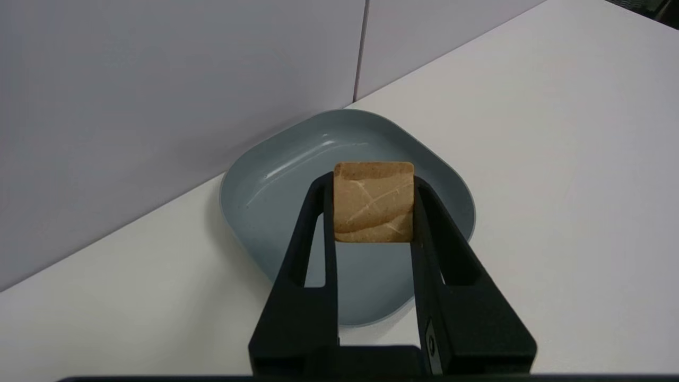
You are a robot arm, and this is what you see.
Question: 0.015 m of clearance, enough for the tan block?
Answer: no

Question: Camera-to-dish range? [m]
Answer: 0.22

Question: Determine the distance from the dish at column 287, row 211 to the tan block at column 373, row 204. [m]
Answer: 0.12

